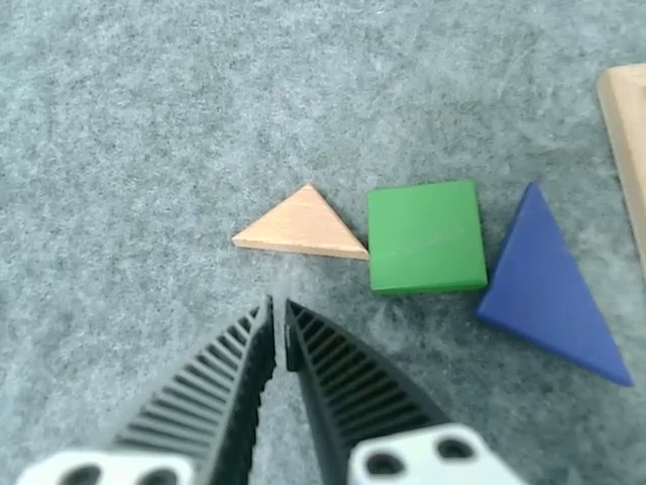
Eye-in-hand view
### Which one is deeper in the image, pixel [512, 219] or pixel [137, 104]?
pixel [137, 104]

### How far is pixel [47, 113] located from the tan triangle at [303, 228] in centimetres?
13.1

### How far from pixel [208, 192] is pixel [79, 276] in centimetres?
6.1

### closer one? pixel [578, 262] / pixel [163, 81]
pixel [578, 262]

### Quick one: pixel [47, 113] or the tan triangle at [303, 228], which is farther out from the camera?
pixel [47, 113]

